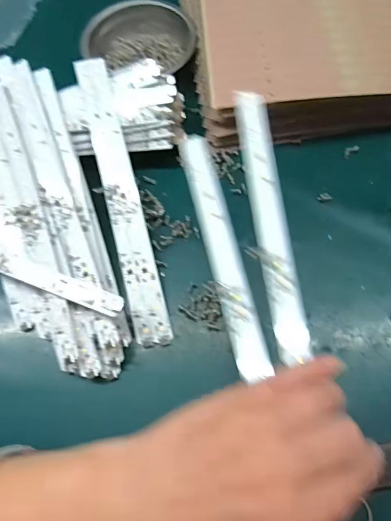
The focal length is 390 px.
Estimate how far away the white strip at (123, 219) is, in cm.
37.5
